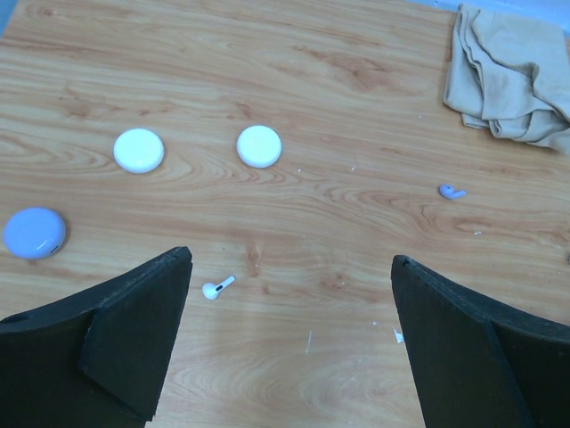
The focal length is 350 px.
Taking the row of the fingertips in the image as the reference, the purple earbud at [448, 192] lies above it.
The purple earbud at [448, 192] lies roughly 32.4 cm from the fingertips.
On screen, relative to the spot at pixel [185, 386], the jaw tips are higher.
